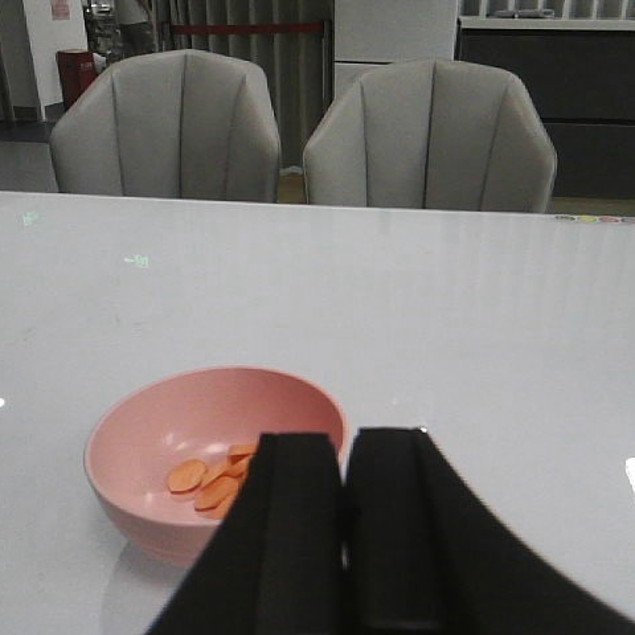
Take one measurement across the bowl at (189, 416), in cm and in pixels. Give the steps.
True size ≈ 13.1 cm
Edge pixels: (108, 516), (300, 378)
Size in the image = √((300 - 108)² + (516 - 378)²) = 236 px
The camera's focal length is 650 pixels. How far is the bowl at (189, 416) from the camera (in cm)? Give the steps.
Depth = focal length · true size / size in the image = 650 · 13.1 / 236 = 36.1 cm
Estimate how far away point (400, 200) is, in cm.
124.4
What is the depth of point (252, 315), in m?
0.592
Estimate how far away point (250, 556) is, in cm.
8.0
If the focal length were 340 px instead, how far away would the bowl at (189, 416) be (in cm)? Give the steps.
Depth = focal length · true size / size in the image = 340 · 13.1 / 236 = 18.9 cm
